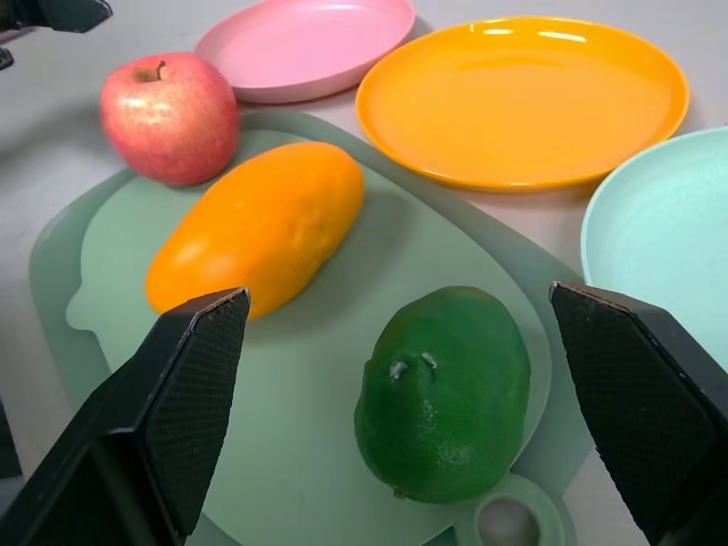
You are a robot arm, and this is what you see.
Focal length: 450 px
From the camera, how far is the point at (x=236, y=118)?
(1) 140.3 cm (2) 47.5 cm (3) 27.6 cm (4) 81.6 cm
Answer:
3
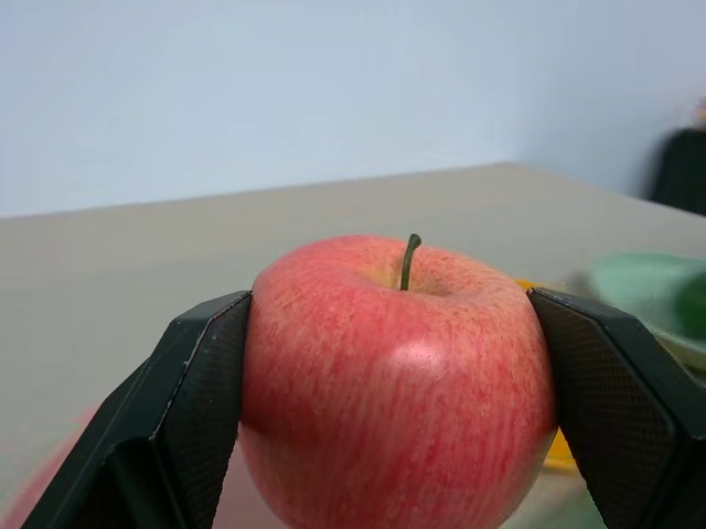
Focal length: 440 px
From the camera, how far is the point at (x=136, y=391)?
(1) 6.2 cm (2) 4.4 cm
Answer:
1
